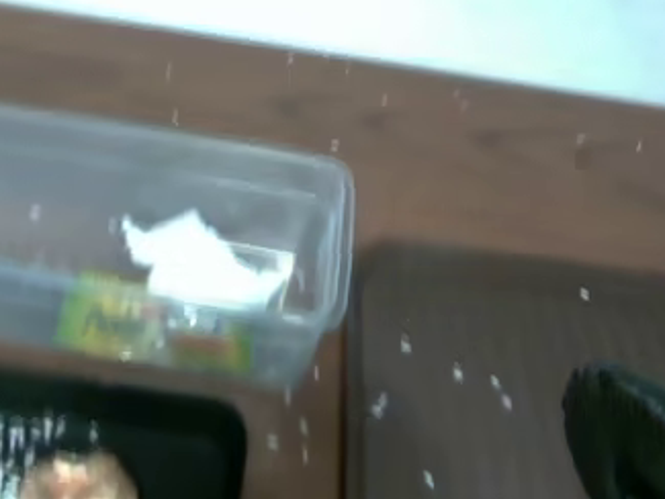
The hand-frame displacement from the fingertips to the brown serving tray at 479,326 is 16.3 cm to the right, 24.5 cm down and 31.1 cm forward.
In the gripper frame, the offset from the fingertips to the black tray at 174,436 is 4.9 cm to the left, 25.9 cm down and 22.3 cm forward.
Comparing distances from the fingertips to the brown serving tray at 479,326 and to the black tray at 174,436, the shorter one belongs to the black tray.
